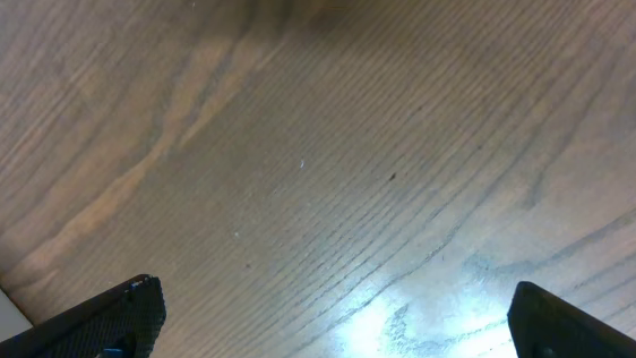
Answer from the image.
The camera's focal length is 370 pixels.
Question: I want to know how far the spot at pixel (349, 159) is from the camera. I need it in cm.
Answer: Approx. 23.8 centimeters

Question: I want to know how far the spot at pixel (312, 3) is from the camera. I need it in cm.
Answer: Approx. 22.8 centimeters

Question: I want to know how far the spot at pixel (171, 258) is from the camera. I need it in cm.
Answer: Approx. 27.0 centimeters

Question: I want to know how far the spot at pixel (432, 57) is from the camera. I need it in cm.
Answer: Approx. 22.1 centimeters

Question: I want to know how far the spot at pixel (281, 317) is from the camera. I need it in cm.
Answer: Approx. 26.2 centimeters

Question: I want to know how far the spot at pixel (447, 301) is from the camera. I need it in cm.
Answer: Approx. 24.2 centimeters

